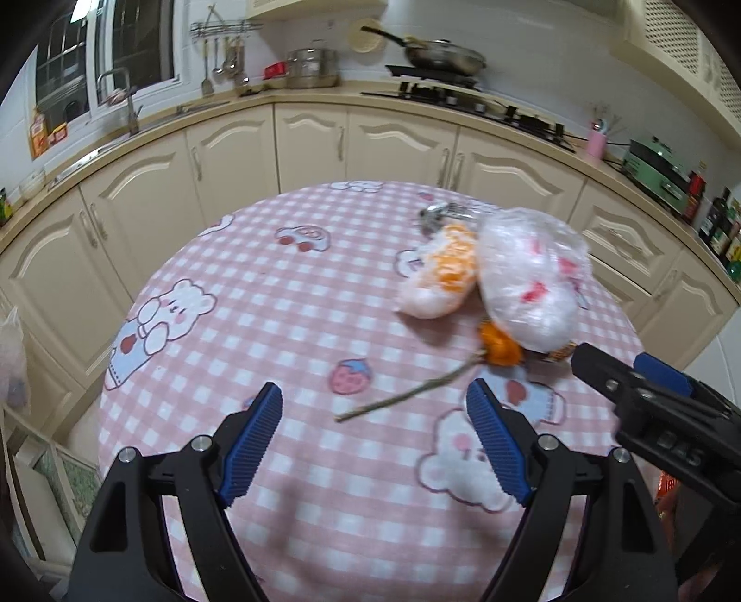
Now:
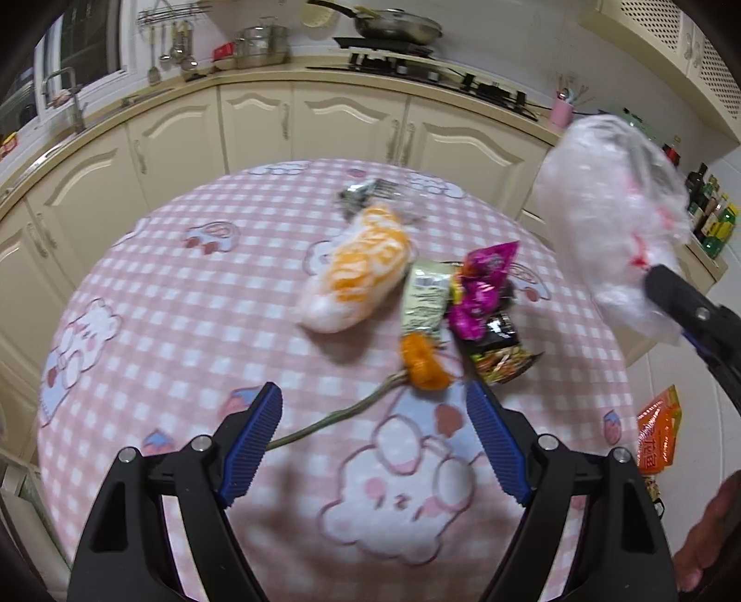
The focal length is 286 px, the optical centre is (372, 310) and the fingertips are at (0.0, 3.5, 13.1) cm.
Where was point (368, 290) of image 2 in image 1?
[465, 284]
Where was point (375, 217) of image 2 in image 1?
[456, 233]
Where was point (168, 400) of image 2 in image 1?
[274, 367]
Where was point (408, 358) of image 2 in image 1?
[488, 339]
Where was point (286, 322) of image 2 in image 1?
[385, 310]
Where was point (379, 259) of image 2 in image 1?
[468, 264]
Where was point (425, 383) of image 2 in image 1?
[501, 359]
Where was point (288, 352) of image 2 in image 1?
[389, 333]
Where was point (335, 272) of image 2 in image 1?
[439, 269]
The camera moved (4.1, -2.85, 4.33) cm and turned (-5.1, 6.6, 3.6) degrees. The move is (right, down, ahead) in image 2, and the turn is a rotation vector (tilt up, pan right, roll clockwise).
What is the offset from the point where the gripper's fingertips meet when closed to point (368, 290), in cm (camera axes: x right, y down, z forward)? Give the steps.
Match in image 1: (465, 284)
Lens distortion: small
Without the rotation = (465, 284) rotated by (5.1, -6.6, -3.6) degrees = (428, 255)
Disparity in x = 428 - 368 = 60 px
Pixels from centre = 428 - 372 = 56 px
Depth = (focal length × move right - pixels from centre × move ahead) / disparity = (286 × 4.1 - 56 × 4.33) / 60 = (1172.6 - 242.48) / 60 = 930.12 / 60 = 15.5 cm
Right of the camera = (x - centre x) × depth / focal length = (368 - 372) × 15.5 / 286 = -0.2 cm
Down from the camera = (y - centre y) × depth / focal length = (290 - 310) × 15.5 / 286 = -1.1 cm
Offset = (right, down, depth) - fingertips = (-0.2, -1.1, 15.5) - (0.0, 3.5, 13.1) = (-0.2, -4.6, 2.4) cm
Between the fingers? no
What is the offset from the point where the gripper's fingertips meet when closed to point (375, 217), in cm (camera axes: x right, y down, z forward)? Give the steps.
Match in image 1: (456, 233)
Lens distortion: too large to triangulate
Estimated depth ≈ 20.9 cm
Right of the camera ≈ 0.2 cm
Down from the camera ≈ -7.0 cm
Offset = (right, down, depth) - fingertips = (0.2, -7.0, 20.9) - (0.0, 3.5, 13.1) = (0.2, -10.5, 7.8) cm
Between the fingers? no
